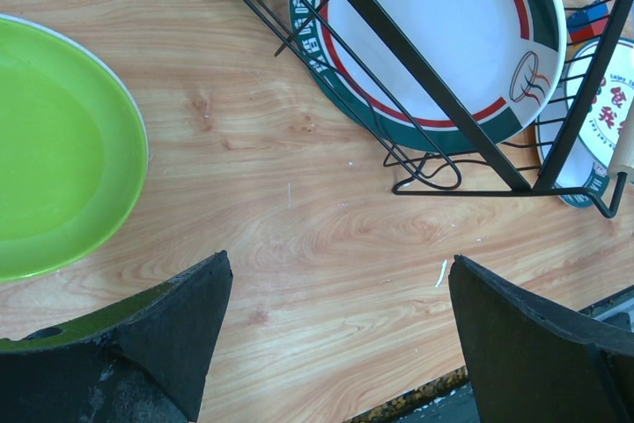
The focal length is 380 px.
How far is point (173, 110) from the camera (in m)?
0.284
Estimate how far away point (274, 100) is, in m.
0.325
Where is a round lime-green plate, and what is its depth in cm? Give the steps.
Location: (55, 137)
Opposite edges: (55, 33), (55, 269)
Span in the image = 269 - 33 = 236 px
True span ≈ 14.3 cm
Depth = focal length * true span / span in the image = 380 * 14.3 / 236 = 23.0 cm
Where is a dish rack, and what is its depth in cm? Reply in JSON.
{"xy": [376, 18], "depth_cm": 19.7}
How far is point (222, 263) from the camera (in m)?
0.137
